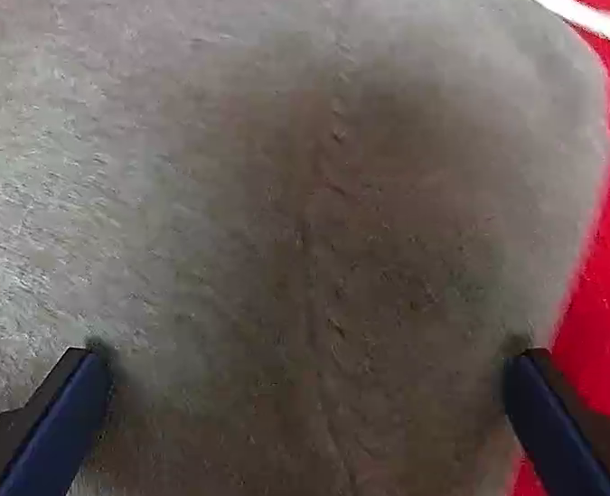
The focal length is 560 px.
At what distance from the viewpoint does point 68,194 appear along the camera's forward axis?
0.402ft

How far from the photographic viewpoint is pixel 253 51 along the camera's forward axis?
14.1cm

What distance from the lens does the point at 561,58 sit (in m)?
0.145

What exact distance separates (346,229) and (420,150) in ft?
0.091

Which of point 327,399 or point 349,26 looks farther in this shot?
point 349,26

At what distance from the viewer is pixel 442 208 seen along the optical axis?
0.122 metres

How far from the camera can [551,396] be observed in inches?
3.66

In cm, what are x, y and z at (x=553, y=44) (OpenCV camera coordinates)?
(7.5, -6.0, 14.8)

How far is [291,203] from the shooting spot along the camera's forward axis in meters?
0.122

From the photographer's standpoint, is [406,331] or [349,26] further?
[349,26]

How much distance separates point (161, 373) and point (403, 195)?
0.065 meters

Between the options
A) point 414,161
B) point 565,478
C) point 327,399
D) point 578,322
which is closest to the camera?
point 565,478

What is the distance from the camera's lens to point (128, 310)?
114 millimetres

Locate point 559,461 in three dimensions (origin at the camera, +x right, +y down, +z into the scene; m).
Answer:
(0.045, 0.039, 0.086)

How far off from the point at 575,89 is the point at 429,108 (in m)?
0.047

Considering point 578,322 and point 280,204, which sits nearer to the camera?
point 280,204

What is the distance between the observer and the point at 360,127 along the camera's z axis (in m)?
0.130

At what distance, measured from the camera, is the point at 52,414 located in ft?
0.286

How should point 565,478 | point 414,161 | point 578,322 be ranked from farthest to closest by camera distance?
1. point 578,322
2. point 414,161
3. point 565,478

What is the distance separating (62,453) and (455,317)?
8.1cm

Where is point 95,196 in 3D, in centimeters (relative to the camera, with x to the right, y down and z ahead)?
(-4.9, -1.1, 12.2)

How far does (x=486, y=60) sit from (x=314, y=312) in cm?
8.6

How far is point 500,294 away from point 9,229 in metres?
0.114
